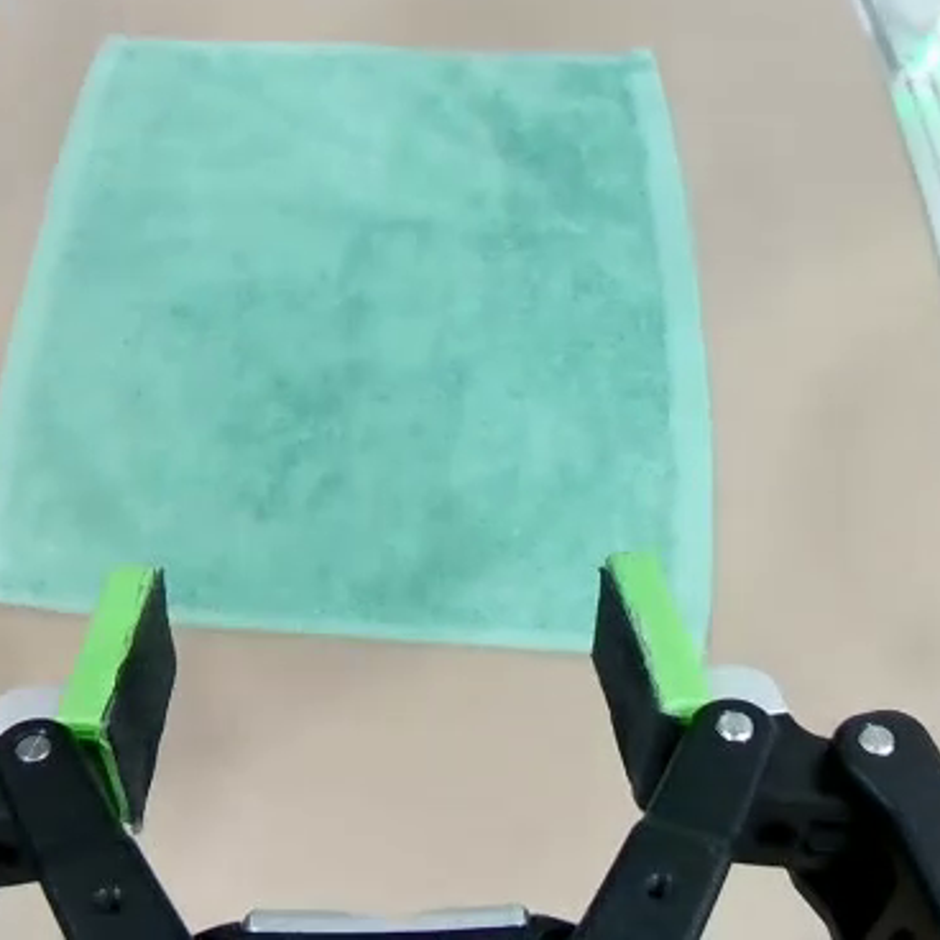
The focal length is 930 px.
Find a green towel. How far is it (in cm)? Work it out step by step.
Location: (353, 363)
Edges: (15, 335), (701, 354)
Span in pixels = sqrt((701 - 15)^2 + (354 - 335)^2) = 686 px
Actual span ≈ 34.7 cm
Distance = focal length * actual span / span in pixels = 930 * 34.7 / 686 = 47.0 cm
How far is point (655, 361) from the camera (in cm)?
44.1
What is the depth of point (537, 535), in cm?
40.5
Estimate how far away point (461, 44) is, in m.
0.534
